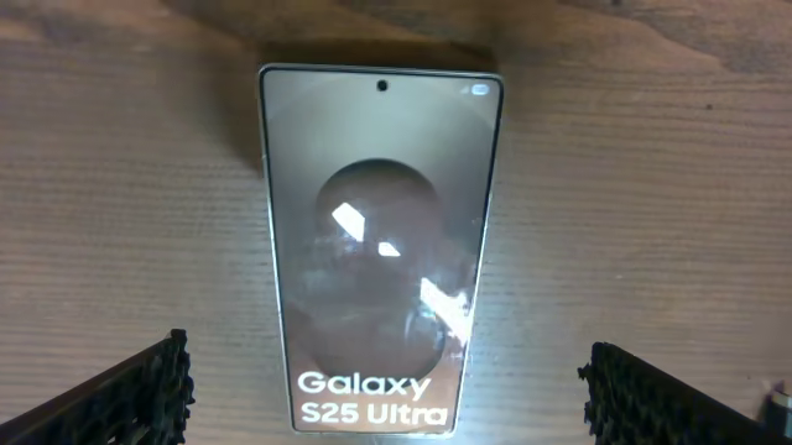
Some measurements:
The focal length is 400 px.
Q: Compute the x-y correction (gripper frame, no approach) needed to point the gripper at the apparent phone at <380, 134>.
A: Move 0.6 cm to the left and 4.0 cm up.
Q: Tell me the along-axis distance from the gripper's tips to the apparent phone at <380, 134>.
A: 6.1 cm along the approach axis.
